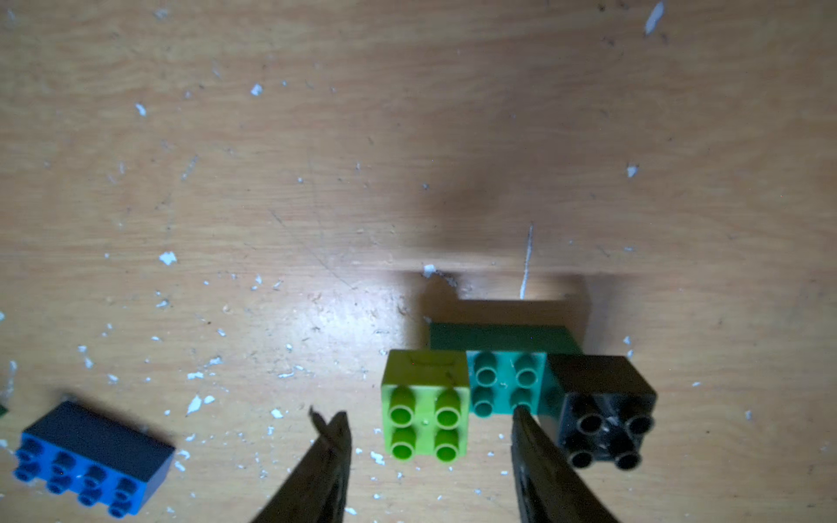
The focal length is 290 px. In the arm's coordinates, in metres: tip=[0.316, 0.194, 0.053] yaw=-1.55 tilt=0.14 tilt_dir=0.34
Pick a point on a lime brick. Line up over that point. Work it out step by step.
Lime brick: pixel (425, 408)
Going straight down, the gripper lands at: (426, 419)
Gap right in the picture ≈ 0.000 m
Gap up in the picture ≈ 0.004 m
Picture right, in the arm's axes = (cos(yaw), sin(yaw)) = (cos(-1.55), sin(-1.55)) = (0.021, -1.000)
Picture up, in the arm's axes = (-sin(yaw), cos(yaw)) = (1.000, 0.021)
Move = gap right · picture right + gap up · picture up = 0.000 · (0.021, -1.000) + 0.004 · (1.000, 0.021) = (0.004, 0.000) m
Target = tip + move = (0.316, 0.194) + (0.004, 0.000) = (0.320, 0.194) m
Length of the move = √(0.004² + 0.000²) = 0.004 m
Lined up before the move (within 0.02 m)? 0.004 < 0.02, so yes
